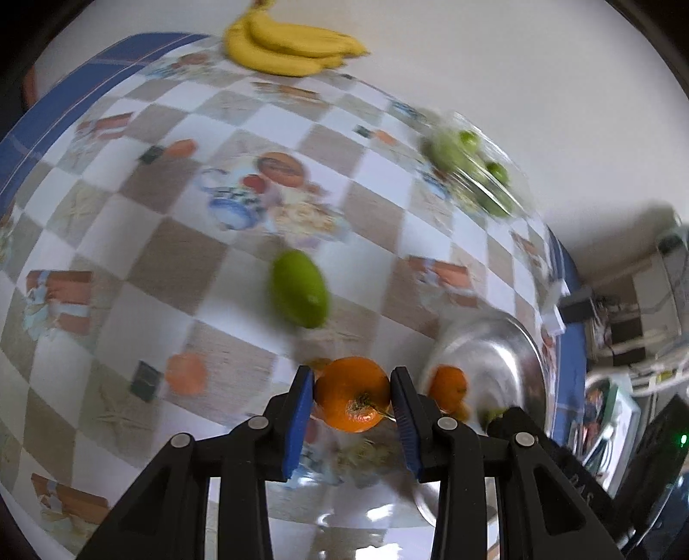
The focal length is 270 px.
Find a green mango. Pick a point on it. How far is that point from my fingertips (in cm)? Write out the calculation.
Where the fingertips would meet: pixel (348, 372), depth ~ 13.1 cm
Green mango: pixel (299, 288), depth ~ 16.8 cm
Ahead = object depth - fingertip depth = 16.8 - 13.1 = 3.7 cm
Right of the fingertips ~ -3.2 cm
Down from the fingertips ~ -4.4 cm
Straight-line distance = sqrt(ahead**2 + right**2 + down**2) = sqrt(3.7**2 + (-3.2)**2 + (-4.4)**2) = 6.6 cm
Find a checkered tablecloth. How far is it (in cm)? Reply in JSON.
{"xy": [172, 258], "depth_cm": 16.4}
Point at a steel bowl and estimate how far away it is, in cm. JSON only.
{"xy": [522, 344], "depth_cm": 26.4}
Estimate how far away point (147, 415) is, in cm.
12.9
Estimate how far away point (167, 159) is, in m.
0.175
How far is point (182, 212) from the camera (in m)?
0.174
